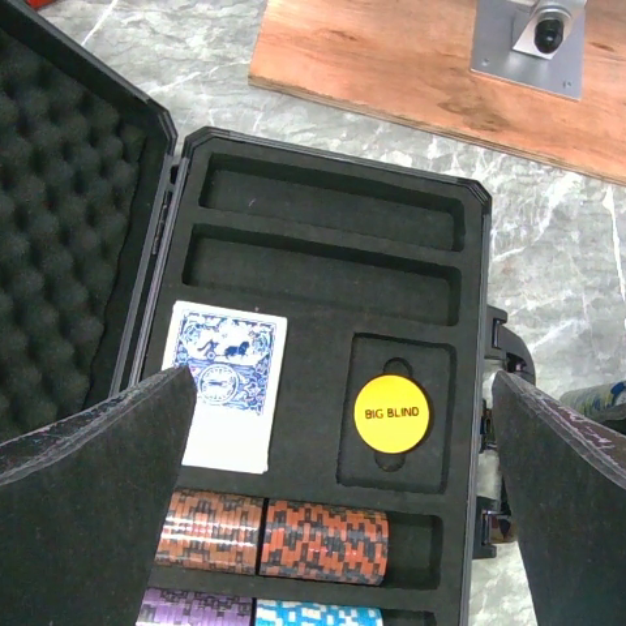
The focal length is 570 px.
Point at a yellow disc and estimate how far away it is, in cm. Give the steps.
Pixel: (390, 404)
Edges: (391, 374), (391, 453)
Size in pixels = 453 - 374 = 79 px
Actual size: about 4.8 cm
Depth = focal length * actual size / size in pixels = 570 * 4.8 / 79 = 34.6 cm
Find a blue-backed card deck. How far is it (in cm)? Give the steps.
Pixel: (224, 342)
Edges: (208, 467), (229, 309)
Size in pixels = sqrt((229 - 208)^2 + (467 - 309)^2) = 159 px
Actual size: about 8.9 cm
Depth = focal length * actual size / size in pixels = 570 * 8.9 / 159 = 31.9 cm
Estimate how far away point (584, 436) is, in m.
0.098
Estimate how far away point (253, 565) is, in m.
0.291
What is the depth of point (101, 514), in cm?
9.8
